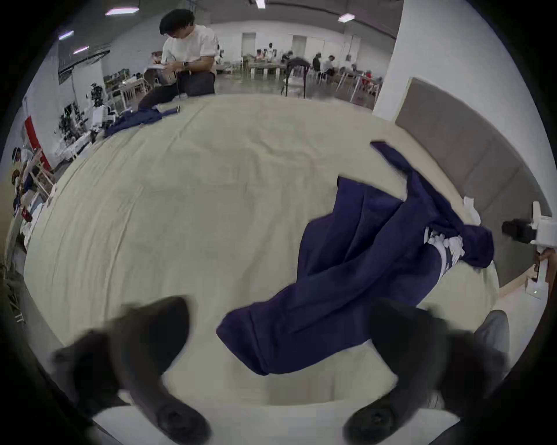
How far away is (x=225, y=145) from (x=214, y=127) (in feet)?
0.437

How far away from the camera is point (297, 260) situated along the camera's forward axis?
21.9 cm

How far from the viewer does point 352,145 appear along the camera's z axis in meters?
0.436

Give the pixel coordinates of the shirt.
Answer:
[346,286]

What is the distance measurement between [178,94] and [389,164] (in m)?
1.338

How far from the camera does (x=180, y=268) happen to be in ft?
0.633

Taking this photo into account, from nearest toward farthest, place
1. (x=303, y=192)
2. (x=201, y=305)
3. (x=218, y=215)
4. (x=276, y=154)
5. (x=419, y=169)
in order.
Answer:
(x=201, y=305), (x=218, y=215), (x=303, y=192), (x=276, y=154), (x=419, y=169)

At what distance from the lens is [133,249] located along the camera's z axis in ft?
0.638

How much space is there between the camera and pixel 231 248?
0.715 ft

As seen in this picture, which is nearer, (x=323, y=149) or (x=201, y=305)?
(x=201, y=305)

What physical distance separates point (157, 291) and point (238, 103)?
0.729 meters

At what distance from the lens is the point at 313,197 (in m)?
0.286

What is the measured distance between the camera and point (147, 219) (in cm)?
22.6

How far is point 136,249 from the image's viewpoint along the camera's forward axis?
0.196 metres

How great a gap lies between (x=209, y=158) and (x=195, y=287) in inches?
10.59

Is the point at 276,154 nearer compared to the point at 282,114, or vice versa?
the point at 276,154

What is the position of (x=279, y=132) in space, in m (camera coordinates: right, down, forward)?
(0.001, -0.253, 0.417)

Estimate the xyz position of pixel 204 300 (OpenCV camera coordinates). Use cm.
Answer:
(-9.1, 9.6, 17.6)
